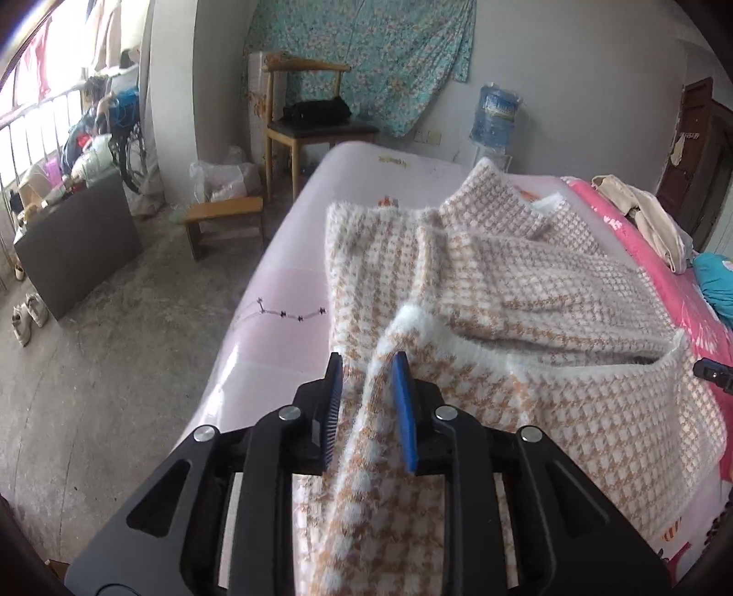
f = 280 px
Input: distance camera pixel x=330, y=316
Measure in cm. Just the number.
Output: 20.8
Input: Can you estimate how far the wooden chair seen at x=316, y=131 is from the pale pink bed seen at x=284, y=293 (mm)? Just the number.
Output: 937
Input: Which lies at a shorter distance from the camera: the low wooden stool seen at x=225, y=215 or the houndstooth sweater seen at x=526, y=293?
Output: houndstooth sweater
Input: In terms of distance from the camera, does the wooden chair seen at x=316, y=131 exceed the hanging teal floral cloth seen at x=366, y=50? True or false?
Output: False.
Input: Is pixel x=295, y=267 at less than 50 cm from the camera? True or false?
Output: True.
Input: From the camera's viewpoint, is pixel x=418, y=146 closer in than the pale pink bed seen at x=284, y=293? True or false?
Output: False.
